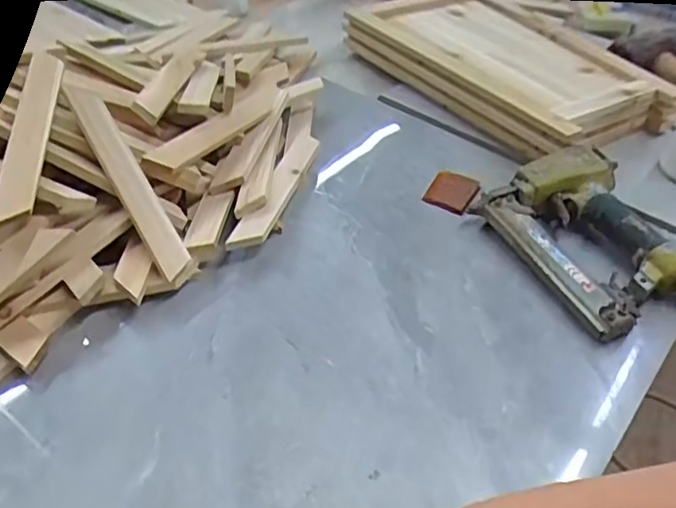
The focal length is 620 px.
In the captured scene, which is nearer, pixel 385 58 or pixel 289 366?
pixel 289 366

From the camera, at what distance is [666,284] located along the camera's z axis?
0.52 metres

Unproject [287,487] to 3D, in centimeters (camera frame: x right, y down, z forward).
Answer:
(-3.2, 14.6, 38.7)

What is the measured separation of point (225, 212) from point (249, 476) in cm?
23.0

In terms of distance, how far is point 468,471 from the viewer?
402 millimetres

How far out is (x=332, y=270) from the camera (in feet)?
1.76

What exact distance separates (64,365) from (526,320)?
1.159 ft

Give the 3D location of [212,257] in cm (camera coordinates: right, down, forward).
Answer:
(-10.4, 0.3, 51.1)

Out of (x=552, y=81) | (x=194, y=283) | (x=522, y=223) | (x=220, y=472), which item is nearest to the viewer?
(x=220, y=472)

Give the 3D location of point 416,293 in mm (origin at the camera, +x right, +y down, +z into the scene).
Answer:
(65, 33, 510)

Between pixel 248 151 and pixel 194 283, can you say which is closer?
pixel 194 283

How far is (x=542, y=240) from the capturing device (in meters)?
0.54

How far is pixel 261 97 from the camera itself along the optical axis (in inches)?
24.23

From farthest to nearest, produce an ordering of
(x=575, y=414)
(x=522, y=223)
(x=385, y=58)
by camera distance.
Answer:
(x=385, y=58) → (x=522, y=223) → (x=575, y=414)

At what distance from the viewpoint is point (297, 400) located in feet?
1.41

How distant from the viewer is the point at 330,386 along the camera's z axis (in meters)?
0.44

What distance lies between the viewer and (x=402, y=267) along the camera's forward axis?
20.95 inches

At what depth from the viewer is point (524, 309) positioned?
1.658 feet

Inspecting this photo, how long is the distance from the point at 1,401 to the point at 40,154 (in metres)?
0.18

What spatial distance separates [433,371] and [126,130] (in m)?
0.32

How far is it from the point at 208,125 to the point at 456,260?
0.26 m

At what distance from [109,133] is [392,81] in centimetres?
39.9

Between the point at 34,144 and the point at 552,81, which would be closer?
the point at 34,144
